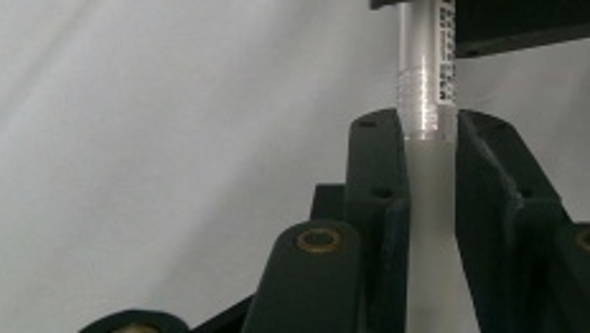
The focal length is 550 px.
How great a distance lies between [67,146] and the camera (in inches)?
5.55

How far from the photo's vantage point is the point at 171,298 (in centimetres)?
13.6

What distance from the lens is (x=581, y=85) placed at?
0.144 metres

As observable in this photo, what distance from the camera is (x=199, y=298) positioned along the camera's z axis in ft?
0.444

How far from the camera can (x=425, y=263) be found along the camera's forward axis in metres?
0.097

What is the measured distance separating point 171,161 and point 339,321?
89 millimetres

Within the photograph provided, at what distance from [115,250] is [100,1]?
62mm

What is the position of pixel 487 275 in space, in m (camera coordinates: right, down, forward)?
(0.029, 0.017, 0.081)

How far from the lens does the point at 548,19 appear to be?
3.87 inches

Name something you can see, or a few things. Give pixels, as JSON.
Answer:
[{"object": "clear pen", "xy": [428, 163]}]

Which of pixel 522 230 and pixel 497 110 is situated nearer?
pixel 522 230

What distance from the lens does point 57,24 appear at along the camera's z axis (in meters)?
0.145

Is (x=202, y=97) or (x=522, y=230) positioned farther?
(x=202, y=97)

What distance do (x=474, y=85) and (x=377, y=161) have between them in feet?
0.230

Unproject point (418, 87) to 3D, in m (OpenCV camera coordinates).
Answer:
(0.022, -0.014, 0.094)

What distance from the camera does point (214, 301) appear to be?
135 millimetres

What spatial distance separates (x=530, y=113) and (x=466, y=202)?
65mm

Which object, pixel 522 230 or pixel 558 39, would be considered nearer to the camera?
pixel 522 230
